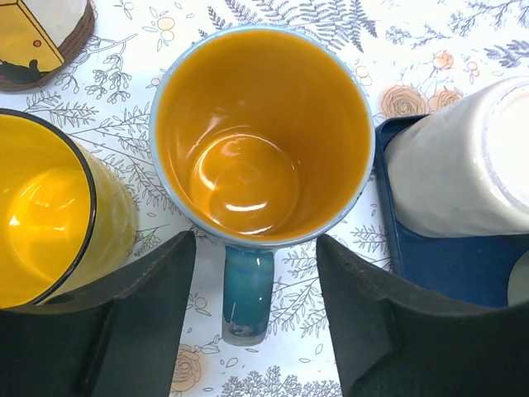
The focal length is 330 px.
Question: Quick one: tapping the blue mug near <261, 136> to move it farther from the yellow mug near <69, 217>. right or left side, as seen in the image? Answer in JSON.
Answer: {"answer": "left"}

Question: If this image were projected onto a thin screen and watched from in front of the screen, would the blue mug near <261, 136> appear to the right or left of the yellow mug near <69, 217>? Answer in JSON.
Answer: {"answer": "right"}

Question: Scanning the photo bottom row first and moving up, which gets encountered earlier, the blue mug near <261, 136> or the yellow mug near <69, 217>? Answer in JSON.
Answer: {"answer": "the yellow mug"}

